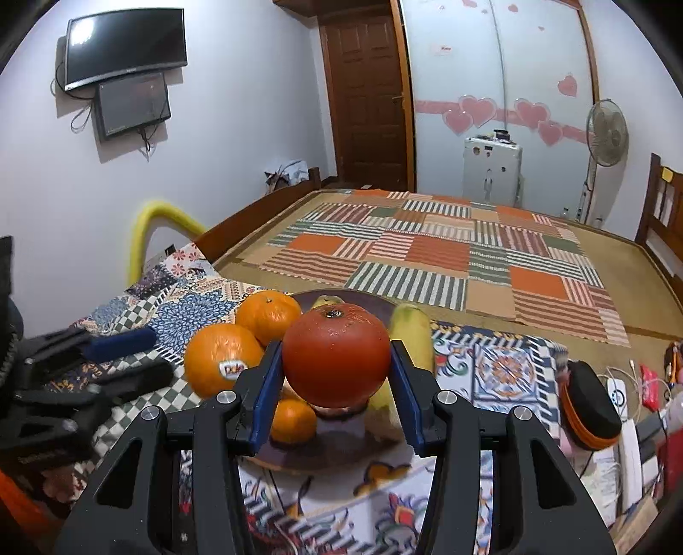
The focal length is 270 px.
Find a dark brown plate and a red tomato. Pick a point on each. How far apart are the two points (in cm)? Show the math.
Dark brown plate: pixel (324, 452), depth ≈ 15.0 cm
Red tomato: pixel (337, 356), depth ≈ 9.9 cm
Gap in the image plane ≈ 8.5 cm
Depth gap = 15.0 − 9.9 = 5.1 cm
Distance = √(gap in the image plane² + depth gap²) = √(8.5² + 5.1²) = 9.9 cm
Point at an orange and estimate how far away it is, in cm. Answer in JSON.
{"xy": [222, 356], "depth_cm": 16.3}
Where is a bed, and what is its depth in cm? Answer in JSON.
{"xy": [448, 252], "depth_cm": 72.7}
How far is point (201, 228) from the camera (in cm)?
140.6
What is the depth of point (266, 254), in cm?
84.6
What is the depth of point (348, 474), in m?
0.149
